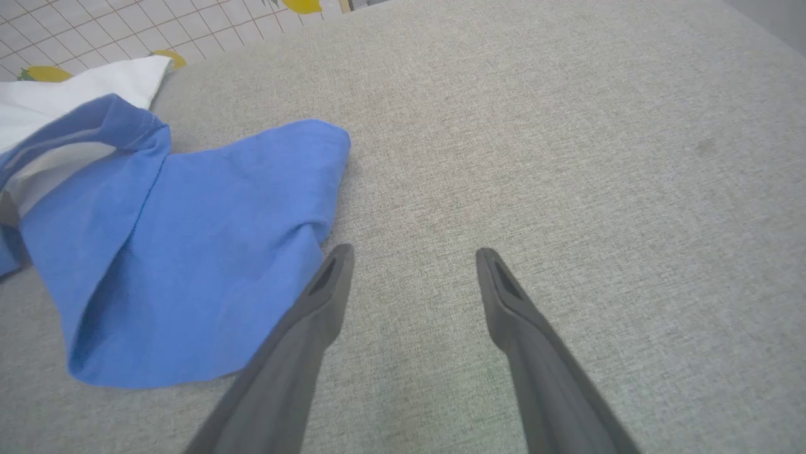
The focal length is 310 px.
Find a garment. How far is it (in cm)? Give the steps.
Position in the image: (172, 238)
Edge pixels: (146, 387), (175, 155)
Apparent size = sqrt((175 - 146)**2 + (387 - 155)**2) = 234 px
True size ~ 13.0 cm
Distance from the camera = focal length * true size / apparent size = 310 * 13.0 / 234 = 17.2 cm
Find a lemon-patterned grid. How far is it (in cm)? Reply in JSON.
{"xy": [68, 35], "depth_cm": 60.5}
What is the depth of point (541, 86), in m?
0.206
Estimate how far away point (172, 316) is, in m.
0.150
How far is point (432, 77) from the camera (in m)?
0.220
